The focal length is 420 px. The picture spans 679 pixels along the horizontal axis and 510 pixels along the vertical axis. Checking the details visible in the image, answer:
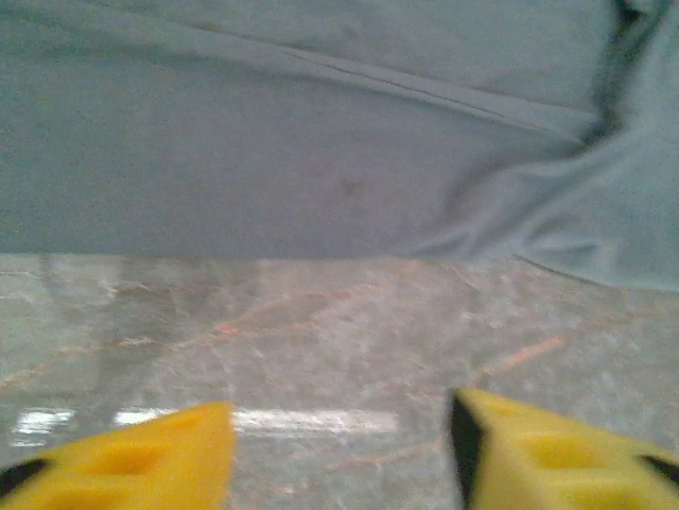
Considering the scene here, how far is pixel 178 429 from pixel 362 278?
0.17 m

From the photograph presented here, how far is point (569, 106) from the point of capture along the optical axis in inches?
11.10

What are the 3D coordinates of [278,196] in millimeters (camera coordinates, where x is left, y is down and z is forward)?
(29, -31, 218)

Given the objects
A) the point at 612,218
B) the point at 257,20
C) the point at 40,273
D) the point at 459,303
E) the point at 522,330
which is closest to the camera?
the point at 40,273

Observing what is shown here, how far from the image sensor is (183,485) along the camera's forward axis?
0.06 meters

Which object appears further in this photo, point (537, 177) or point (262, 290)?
point (537, 177)

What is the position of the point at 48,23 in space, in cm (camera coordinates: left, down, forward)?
(12.2, -9.9, 17.6)

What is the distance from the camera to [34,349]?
18.5 cm

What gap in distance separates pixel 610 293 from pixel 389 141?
0.702 feet

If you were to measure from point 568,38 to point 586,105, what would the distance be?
46mm

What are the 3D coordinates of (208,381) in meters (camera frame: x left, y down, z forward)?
(0.065, 0.064, 0.213)

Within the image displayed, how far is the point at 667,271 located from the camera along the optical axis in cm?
33.4

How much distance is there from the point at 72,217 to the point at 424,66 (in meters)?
0.20

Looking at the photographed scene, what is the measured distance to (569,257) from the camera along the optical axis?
29.4 cm

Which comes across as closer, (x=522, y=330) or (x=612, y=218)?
(x=522, y=330)

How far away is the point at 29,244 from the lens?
18.1cm

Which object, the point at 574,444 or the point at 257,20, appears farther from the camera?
the point at 257,20

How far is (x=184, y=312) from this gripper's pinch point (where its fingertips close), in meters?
0.14

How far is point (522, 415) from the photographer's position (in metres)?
0.08

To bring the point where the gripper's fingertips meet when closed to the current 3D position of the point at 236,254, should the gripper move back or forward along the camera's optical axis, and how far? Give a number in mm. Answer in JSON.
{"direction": "forward", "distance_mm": 119}

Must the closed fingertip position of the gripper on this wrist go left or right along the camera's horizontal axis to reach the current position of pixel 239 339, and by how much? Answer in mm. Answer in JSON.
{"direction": "left", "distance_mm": 51}

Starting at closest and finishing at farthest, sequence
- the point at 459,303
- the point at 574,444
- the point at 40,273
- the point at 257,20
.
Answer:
the point at 574,444 → the point at 40,273 → the point at 257,20 → the point at 459,303

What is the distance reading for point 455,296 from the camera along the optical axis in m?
0.26

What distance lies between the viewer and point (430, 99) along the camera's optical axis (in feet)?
0.80

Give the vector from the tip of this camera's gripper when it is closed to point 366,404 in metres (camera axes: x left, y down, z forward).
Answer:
(-0.018, 0.053, 0.153)

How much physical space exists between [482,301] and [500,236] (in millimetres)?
44

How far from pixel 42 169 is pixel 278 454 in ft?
0.60
